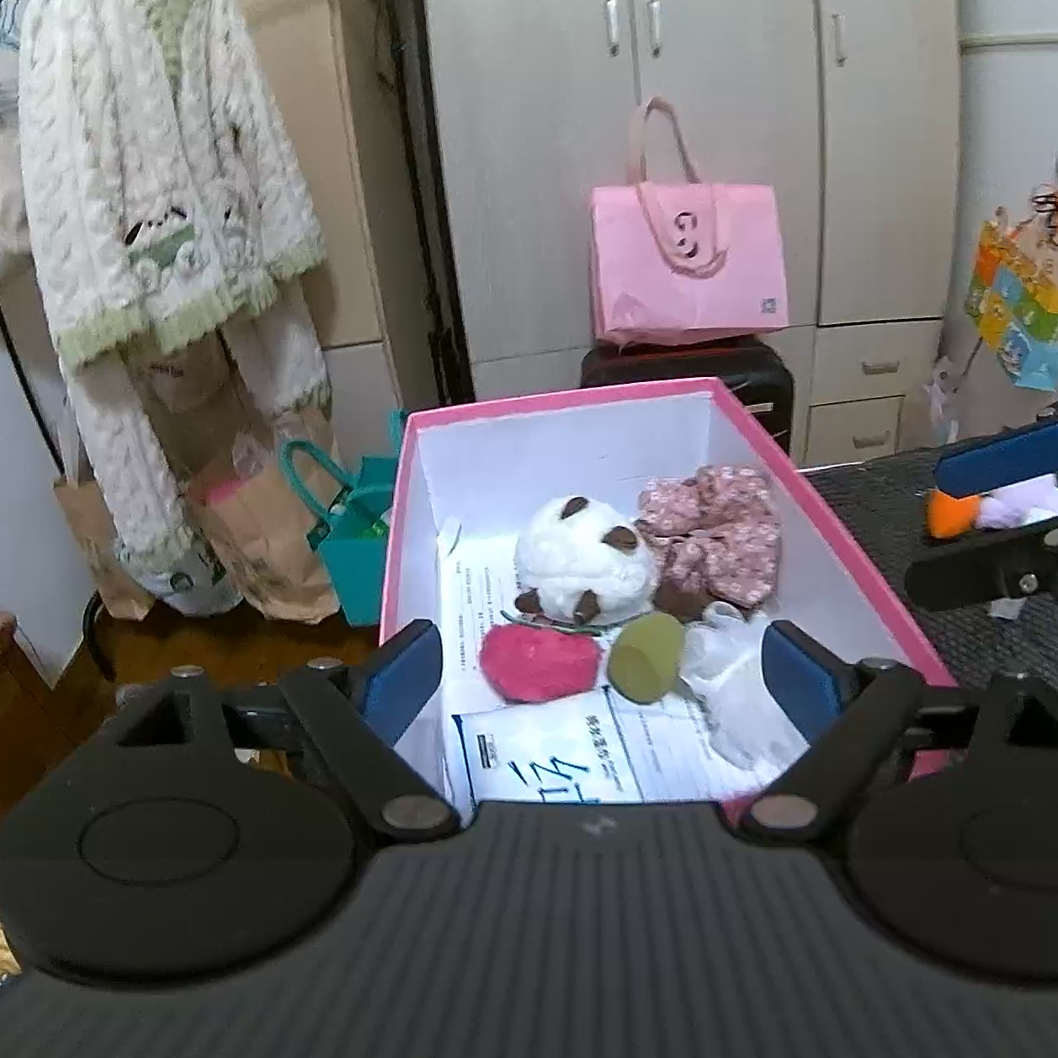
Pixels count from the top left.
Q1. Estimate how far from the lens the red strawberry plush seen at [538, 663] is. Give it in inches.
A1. 12.0

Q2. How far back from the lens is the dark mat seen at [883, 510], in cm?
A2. 45.6

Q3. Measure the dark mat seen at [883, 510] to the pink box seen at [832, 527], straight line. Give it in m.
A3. 0.216

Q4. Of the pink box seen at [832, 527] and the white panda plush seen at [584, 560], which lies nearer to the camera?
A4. pink box

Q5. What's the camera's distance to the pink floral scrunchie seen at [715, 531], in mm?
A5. 363

